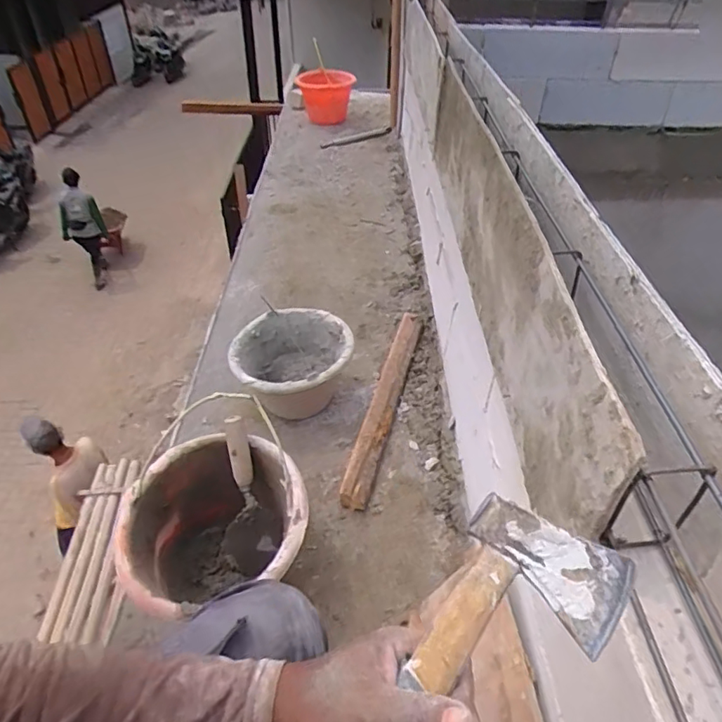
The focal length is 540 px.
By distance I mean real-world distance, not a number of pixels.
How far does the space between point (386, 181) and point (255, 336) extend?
43.90 inches

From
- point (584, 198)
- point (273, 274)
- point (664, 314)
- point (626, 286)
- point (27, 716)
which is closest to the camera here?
point (27, 716)

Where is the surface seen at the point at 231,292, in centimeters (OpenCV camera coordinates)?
(-36.9, -19.5, 154.1)

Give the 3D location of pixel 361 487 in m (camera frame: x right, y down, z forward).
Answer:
(0.001, 0.242, 1.040)

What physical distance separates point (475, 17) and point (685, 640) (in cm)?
234.9

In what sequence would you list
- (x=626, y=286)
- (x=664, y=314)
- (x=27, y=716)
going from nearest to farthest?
1. (x=27, y=716)
2. (x=664, y=314)
3. (x=626, y=286)

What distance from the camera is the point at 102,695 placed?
0.340 metres

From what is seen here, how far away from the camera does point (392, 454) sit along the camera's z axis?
3.736 feet

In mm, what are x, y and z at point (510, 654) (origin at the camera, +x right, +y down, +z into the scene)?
(181, 357, 658)

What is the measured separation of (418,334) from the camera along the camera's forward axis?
1.403 m

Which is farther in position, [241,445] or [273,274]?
[273,274]

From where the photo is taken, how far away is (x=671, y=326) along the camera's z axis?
533 mm

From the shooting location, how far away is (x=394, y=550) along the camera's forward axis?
3.225 feet

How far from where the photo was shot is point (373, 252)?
1.832 meters

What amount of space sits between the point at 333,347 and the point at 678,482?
2.563 feet

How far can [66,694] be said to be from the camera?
0.339 metres

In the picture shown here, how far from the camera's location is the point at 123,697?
1.114 ft

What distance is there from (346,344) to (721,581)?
2.619 ft

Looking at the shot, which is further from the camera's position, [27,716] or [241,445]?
[241,445]

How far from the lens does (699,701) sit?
1.372 feet

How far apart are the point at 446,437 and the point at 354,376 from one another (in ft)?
1.055

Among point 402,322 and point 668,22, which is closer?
point 402,322

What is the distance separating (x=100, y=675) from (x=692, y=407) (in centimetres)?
52.2
